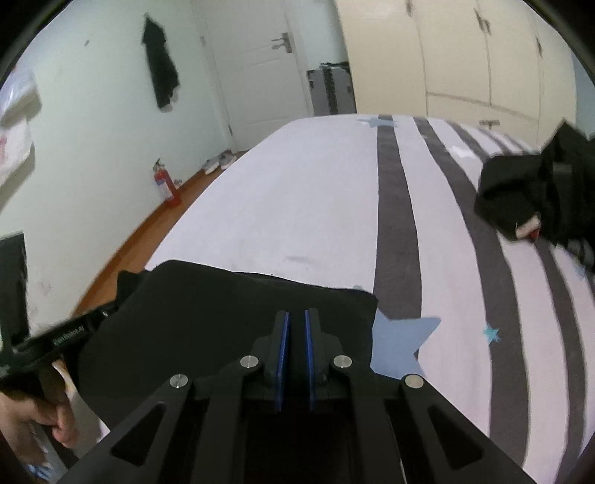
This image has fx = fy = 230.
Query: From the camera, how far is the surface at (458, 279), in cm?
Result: ~16.4 cm
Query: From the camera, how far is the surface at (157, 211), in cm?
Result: ~146.8 cm
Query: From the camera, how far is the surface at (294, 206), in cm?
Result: ~27.7 cm
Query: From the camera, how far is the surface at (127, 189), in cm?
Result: ~118.6 cm
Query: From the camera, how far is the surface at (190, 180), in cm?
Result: ~169.5 cm
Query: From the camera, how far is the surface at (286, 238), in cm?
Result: ~23.9 cm
